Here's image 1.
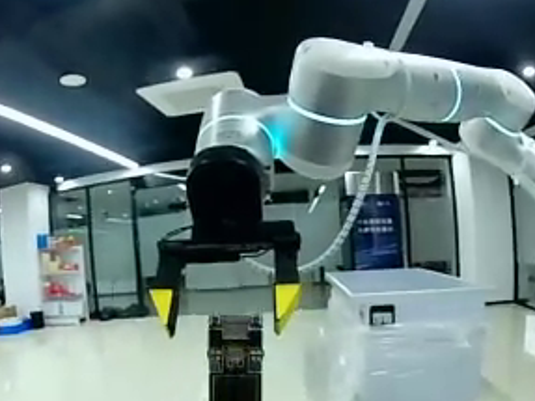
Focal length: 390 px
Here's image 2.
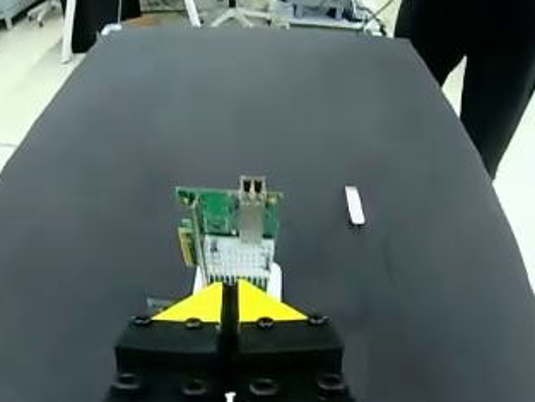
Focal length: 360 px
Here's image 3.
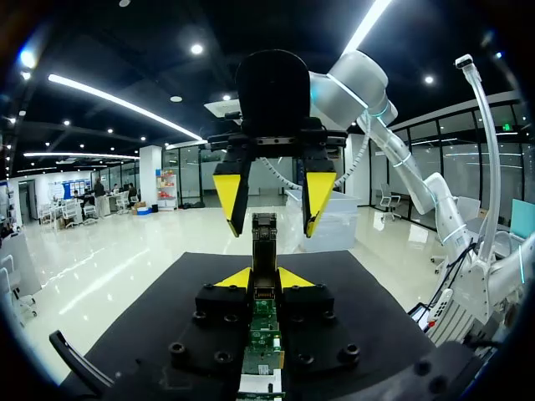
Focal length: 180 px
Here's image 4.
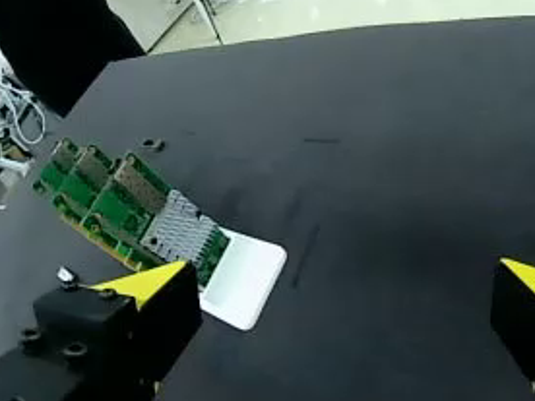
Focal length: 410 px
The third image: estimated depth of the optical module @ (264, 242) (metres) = 0.11
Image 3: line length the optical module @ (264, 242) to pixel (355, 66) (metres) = 0.31
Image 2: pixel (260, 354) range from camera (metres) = 0.08
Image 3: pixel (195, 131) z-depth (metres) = 4.78
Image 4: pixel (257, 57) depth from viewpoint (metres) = 0.56
